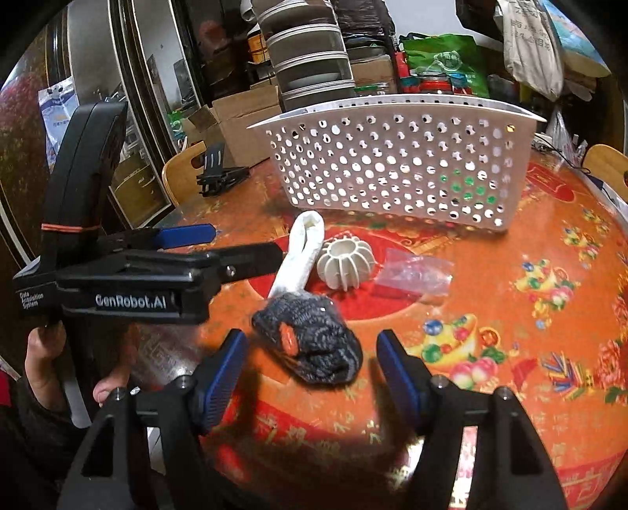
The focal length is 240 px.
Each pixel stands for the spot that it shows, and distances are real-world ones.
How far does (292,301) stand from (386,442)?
0.095 meters

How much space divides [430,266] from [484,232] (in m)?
0.103

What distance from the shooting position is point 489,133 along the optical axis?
124 mm

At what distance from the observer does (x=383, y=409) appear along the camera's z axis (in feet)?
0.380

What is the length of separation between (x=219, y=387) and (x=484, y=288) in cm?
18.7

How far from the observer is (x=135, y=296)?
0.074 metres

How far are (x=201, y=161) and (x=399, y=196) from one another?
2.353 ft

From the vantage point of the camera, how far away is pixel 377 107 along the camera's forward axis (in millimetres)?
154

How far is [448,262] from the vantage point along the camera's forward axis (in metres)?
0.160

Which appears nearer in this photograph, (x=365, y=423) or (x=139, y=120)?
(x=365, y=423)

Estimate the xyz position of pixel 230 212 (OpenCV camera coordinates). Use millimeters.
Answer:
(-133, -93, 373)

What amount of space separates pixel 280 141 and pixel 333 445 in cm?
26.5

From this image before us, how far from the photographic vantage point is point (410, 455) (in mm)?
90

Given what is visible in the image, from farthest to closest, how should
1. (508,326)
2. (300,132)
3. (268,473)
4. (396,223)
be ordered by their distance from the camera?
(396,223) > (300,132) > (508,326) > (268,473)

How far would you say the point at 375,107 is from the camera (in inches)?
6.11

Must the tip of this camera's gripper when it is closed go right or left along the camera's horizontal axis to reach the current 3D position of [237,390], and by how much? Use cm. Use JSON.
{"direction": "left", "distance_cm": 5.3}

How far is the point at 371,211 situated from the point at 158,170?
0.889m

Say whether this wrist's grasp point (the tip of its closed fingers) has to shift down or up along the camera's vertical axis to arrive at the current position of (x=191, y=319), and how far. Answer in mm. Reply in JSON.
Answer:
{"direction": "up", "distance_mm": 18}

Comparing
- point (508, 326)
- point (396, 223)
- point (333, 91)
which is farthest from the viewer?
point (333, 91)

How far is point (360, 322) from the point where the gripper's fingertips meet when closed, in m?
0.049

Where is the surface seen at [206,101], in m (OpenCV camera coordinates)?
(-0.466, -0.747, 0.804)

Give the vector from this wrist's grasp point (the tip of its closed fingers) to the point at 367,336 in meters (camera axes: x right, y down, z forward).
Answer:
(0.036, 0.009, 0.026)

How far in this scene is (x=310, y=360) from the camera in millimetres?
111

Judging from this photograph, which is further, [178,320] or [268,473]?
[268,473]

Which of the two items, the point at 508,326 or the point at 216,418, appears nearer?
the point at 216,418

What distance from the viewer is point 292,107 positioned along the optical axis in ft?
2.039

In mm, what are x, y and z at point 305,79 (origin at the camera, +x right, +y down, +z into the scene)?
(-17, -578, 566)
